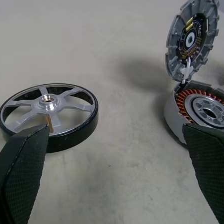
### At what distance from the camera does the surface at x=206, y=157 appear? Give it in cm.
The surface at x=206, y=157 sits about 8.6 cm away.

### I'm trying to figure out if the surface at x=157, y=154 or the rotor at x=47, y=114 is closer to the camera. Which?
I'd say the rotor at x=47, y=114.

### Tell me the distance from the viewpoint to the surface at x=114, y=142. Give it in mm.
I'd estimate 176 mm.

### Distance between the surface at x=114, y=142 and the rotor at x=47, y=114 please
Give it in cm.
Looks like 6.5 cm.

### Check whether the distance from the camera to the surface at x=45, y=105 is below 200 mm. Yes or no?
yes

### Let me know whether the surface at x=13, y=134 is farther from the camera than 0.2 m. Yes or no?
no

